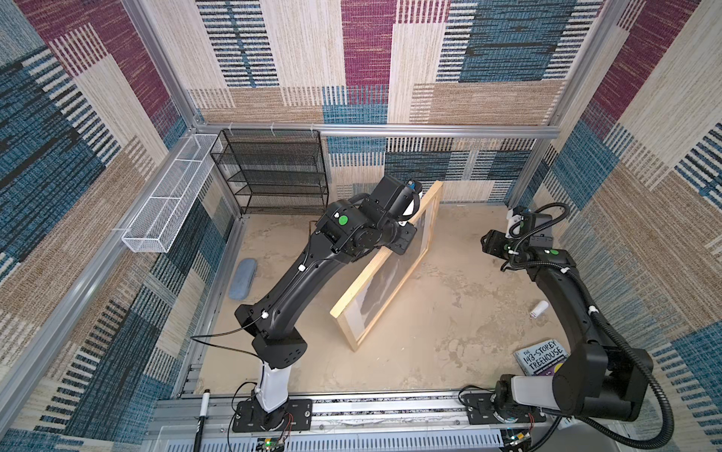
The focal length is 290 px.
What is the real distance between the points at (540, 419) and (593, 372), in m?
0.44
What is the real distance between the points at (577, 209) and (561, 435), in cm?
63.3
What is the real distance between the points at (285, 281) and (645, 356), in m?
0.54
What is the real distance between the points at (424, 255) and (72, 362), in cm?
91.2
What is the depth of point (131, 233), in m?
0.65
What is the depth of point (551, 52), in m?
0.82
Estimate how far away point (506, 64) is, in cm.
83.9
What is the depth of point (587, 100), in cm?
83.9
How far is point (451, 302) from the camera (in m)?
0.95
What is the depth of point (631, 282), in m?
0.71
